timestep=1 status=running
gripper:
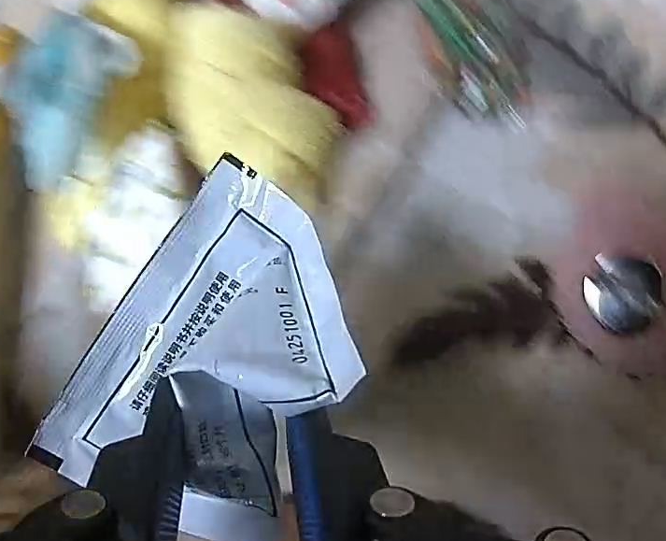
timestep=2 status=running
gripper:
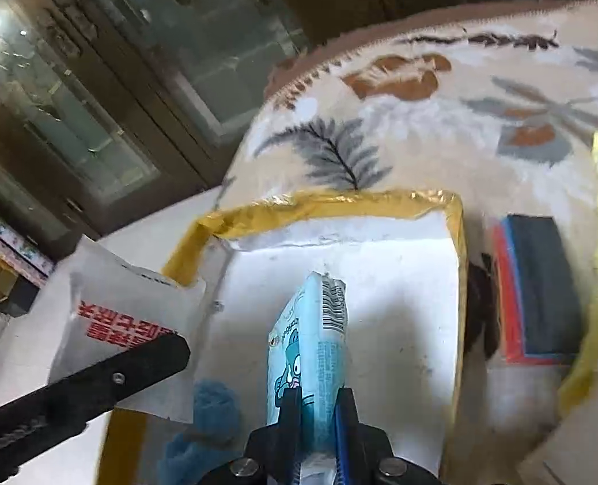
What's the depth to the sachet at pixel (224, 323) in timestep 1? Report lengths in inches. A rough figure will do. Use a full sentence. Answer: The camera depth at the sachet at pixel (224, 323) in timestep 1 is 4in.
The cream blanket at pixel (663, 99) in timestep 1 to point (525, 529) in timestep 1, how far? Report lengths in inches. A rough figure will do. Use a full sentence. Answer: Taking depth into account, the cream blanket at pixel (663, 99) in timestep 1 and point (525, 529) in timestep 1 are 6in apart.
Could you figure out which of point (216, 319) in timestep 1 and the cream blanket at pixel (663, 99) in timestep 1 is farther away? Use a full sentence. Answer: Between the cream blanket at pixel (663, 99) in timestep 1 and point (216, 319) in timestep 1, the one that lies farther from the camera is the cream blanket at pixel (663, 99) in timestep 1.
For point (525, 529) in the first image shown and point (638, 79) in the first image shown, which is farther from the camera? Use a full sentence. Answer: As for point (525, 529) in the first image shown and point (638, 79) in the first image shown, the farther away is point (638, 79) in the first image shown.
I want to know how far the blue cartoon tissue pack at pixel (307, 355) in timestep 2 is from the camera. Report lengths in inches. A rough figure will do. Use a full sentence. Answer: The blue cartoon tissue pack at pixel (307, 355) in timestep 2 is at a depth of 5in.
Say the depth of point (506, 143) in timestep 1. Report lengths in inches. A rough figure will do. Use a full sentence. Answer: The estimated depth of point (506, 143) in timestep 1 from the camera is 8in.
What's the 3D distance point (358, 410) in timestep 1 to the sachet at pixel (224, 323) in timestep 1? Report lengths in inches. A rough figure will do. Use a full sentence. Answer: The real-world distance between point (358, 410) in timestep 1 and the sachet at pixel (224, 323) in timestep 1 is approximately 3in.
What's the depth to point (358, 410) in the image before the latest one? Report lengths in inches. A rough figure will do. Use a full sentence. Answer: Point (358, 410) in the image before the latest one is at a depth of 7in.
